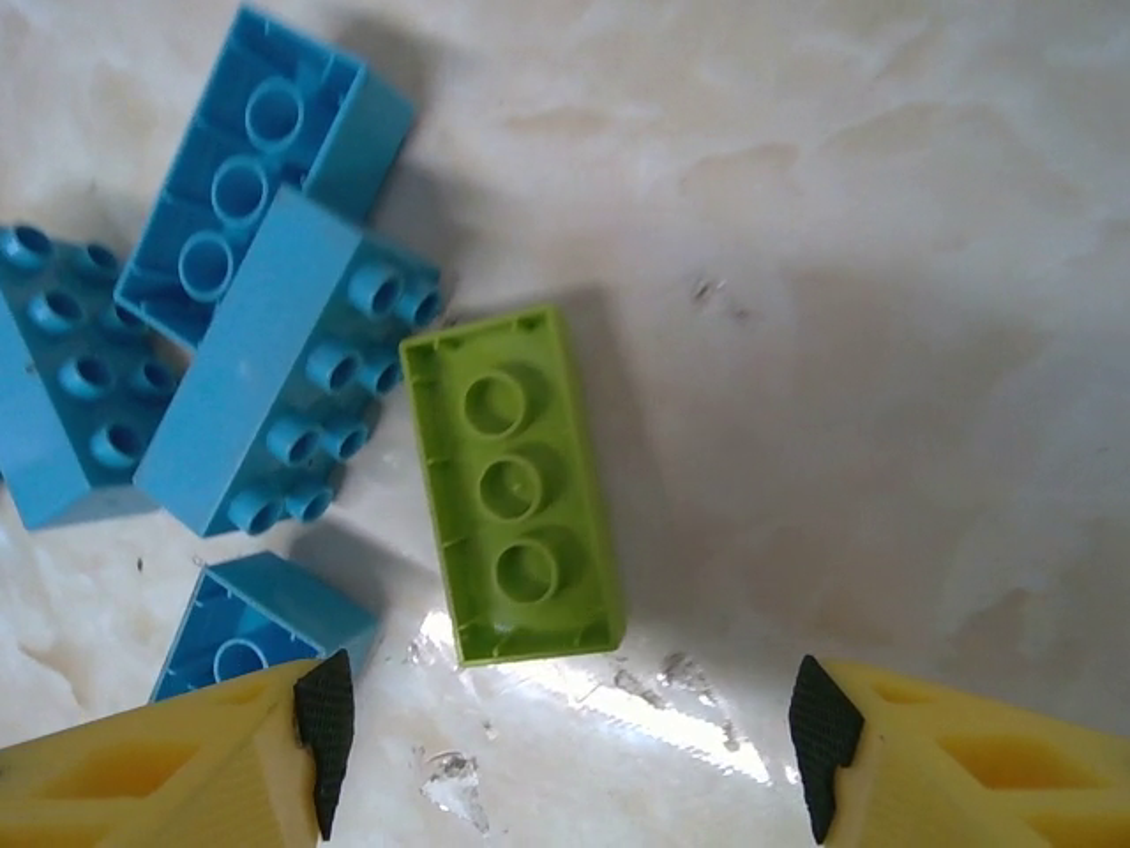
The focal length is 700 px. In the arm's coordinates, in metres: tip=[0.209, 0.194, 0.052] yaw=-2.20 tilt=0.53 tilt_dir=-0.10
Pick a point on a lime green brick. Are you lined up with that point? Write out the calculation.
Lime green brick: pixel (532, 582)
Going straight down, the gripper lands at: (622, 625)
Gap right in the picture: about -0.018 m
Gap up in the picture: about 0.006 m
Picture right, in the arm's axes = (cos(yaw), sin(yaw)) = (cos(-2.20), sin(-2.20)) = (-0.589, -0.808)
Picture up, in the arm's axes = (-sin(yaw), cos(yaw)) = (0.808, -0.589)
Move = gap right * picture right + gap up * picture up = -0.018 * (-0.589, -0.808) + 0.006 * (0.808, -0.589) = (0.015, 0.011) m
Target = tip + move = (0.209, 0.194) + (0.015, 0.011) = (0.224, 0.205) m
Distance to move = sqrt(0.015^2 + 0.011^2) = 0.019 m
Lined up (within 0.02 m)? 0.019 < 0.02, so yes
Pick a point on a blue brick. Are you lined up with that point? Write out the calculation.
Blue brick: pixel (276, 405)
Going straight down, the gripper lands at: (622, 625)
Gap right in the picture: about -0.057 m
Gap up in the picture: about 0.040 m
Picture right, in the arm's axes = (cos(yaw), sin(yaw)) = (cos(-2.20), sin(-2.20)) = (-0.589, -0.808)
Picture up, in the arm's axes = (-sin(yaw), cos(yaw)) = (0.808, -0.589)
Move = gap right * picture right + gap up * picture up = -0.057 * (-0.589, -0.808) + 0.040 * (0.808, -0.589) = (0.066, 0.022) m
Target = tip + move = (0.209, 0.194) + (0.066, 0.022) = (0.275, 0.216) m
Distance to move = sqrt(0.066^2 + 0.022^2) = 0.070 m
Lined up (within 0.02 m)? 0.070 >= 0.02, so no
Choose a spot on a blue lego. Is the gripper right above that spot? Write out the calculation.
Blue lego: pixel (292, 113)
Going straight down, the gripper lands at: (622, 625)
Gap right in the picture: about -0.062 m
Gap up in the picture: about 0.097 m
Picture right, in the arm's axes = (cos(yaw), sin(yaw)) = (cos(-2.20), sin(-2.20)) = (-0.589, -0.808)
Picture up, in the arm's axes = (-sin(yaw), cos(yaw)) = (0.808, -0.589)
Move = gap right * picture right + gap up * picture up = -0.062 * (-0.589, -0.808) + 0.097 * (0.808, -0.589) = (0.115, -0.007) m
Target = tip + move = (0.209, 0.194) + (0.115, -0.007) = (0.324, 0.187) m
Distance to move = sqrt(0.115^2 + (-0.007)^2) = 0.115 m
Lined up (within 0.02 m)? 0.115 >= 0.02, so no
